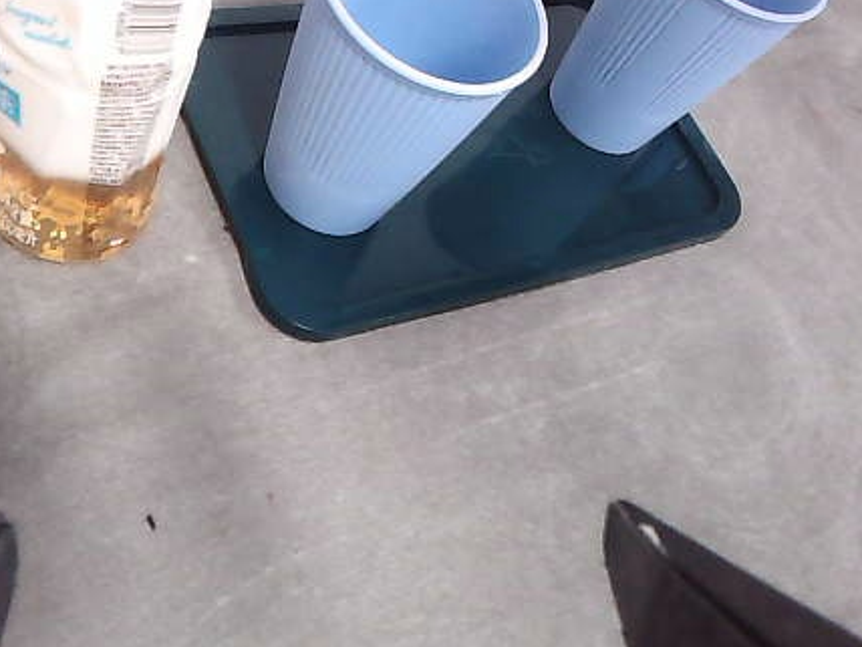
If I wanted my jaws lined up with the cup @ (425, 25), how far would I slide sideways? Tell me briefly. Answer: The arm's lateral step to align the jaws with the cup @ (425, 25) is 1.7 in right.
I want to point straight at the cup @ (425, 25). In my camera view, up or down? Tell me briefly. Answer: From the wrist cam's viewpoint, getting the tool on the cup @ (425, 25) means going up.
